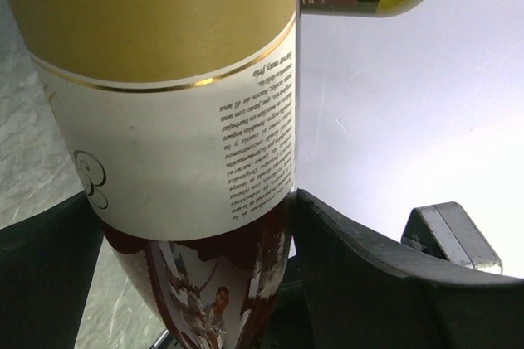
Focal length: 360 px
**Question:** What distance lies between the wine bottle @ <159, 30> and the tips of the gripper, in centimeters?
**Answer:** 9 centimeters

